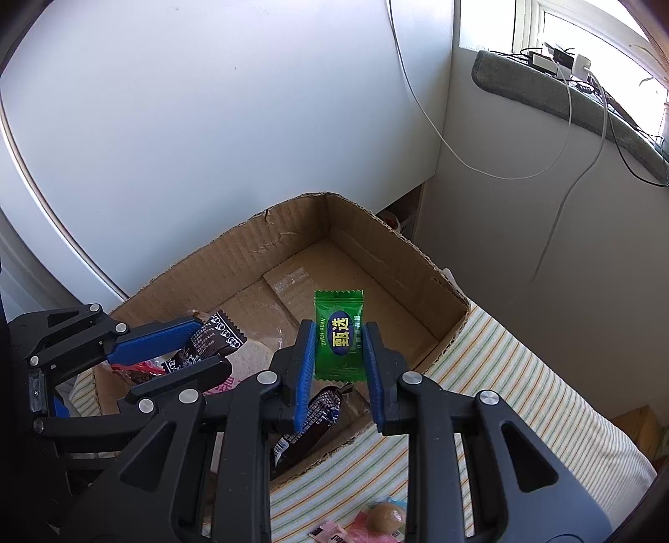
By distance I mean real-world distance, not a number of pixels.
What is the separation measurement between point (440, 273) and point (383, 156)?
0.292 meters

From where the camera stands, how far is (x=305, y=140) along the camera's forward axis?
0.275 meters

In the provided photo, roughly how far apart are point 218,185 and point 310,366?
8.49 inches

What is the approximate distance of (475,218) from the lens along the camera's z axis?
20.08 inches

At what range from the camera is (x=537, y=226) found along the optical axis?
38.5 cm

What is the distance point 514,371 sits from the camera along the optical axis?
0.165m

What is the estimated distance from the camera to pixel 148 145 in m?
0.158

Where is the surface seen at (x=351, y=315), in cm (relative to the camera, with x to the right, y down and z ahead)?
(0.7, 2.5, 12.1)

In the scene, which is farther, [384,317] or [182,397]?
[384,317]

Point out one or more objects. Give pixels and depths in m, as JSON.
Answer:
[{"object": "green candy", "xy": [340, 334], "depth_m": 0.114}, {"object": "striped cloth", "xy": [494, 376], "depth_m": 0.165}, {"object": "open cardboard box", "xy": [389, 255], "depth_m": 0.200}]

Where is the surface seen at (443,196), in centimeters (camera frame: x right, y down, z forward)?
(25.4, -15.9, 55.9)

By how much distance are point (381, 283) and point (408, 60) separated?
33.0 cm

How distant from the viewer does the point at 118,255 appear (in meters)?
0.187

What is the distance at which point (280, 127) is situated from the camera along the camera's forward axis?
24.2 cm

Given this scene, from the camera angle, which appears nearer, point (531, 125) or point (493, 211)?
point (531, 125)

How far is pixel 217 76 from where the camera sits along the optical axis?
16.2 centimetres

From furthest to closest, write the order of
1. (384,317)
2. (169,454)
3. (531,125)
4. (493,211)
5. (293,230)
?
(493,211)
(531,125)
(293,230)
(384,317)
(169,454)

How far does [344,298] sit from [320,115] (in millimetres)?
234
